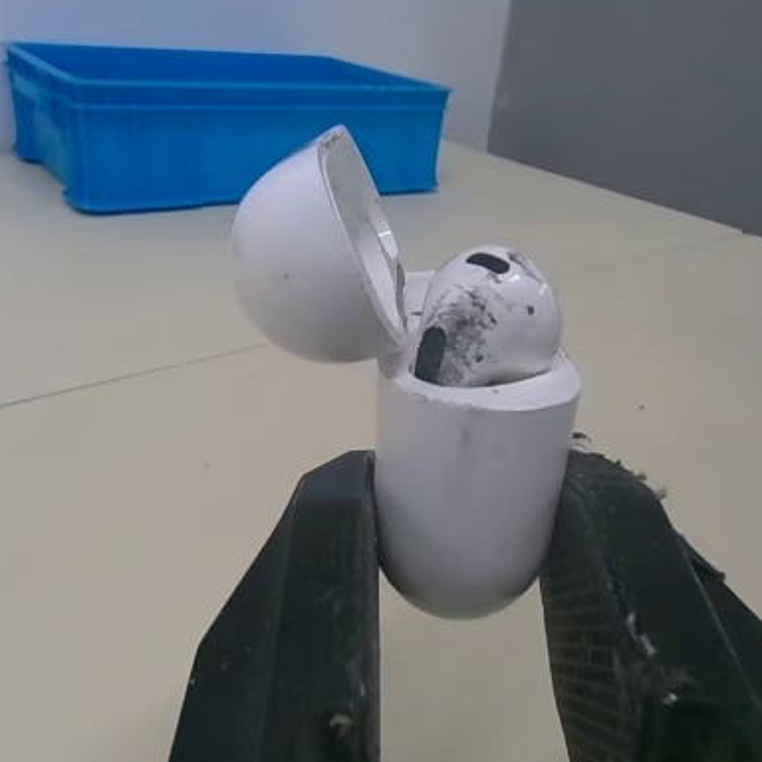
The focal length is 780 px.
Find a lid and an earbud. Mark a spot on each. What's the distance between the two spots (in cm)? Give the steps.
Lid: at (320, 280), depth ≈ 7.0 cm
Earbud: at (493, 310), depth ≈ 7.2 cm
Difference across the image ≈ 1.6 cm
Depth difference = 7.2 − 7.0 = 0.2 cm
Straight-line distance = √(difference across the image² + depth difference²) = √(1.6² + 0.2²) = 1.6 cm
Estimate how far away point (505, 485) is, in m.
0.075
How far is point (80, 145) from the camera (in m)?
0.465
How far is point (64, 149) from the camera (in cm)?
48.4
